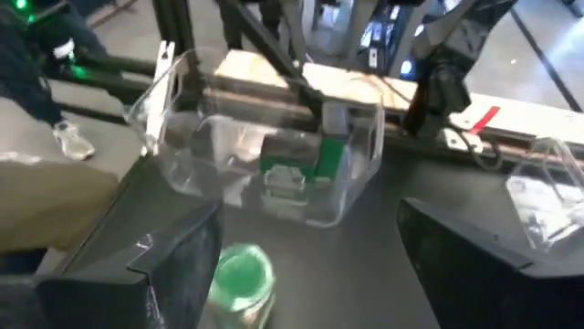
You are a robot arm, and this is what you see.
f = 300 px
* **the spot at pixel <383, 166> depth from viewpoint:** 41.5 cm
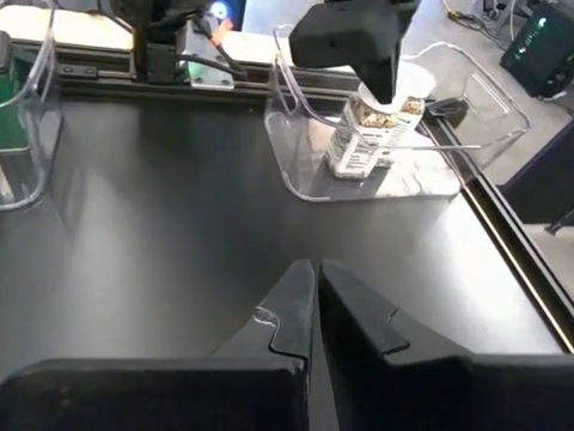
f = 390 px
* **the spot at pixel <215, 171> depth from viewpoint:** 39.6 cm
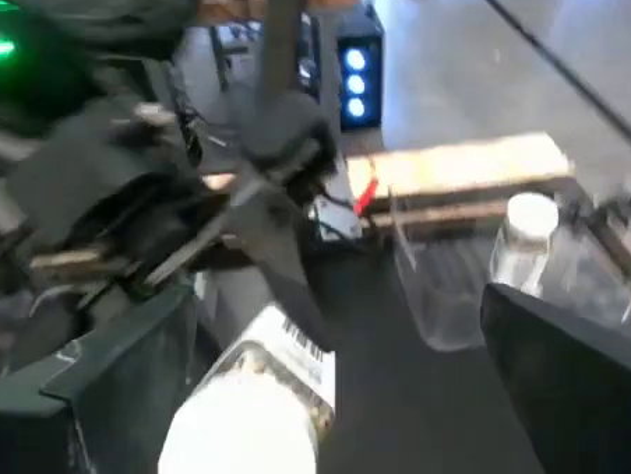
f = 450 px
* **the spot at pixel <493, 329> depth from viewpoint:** 10.2 cm
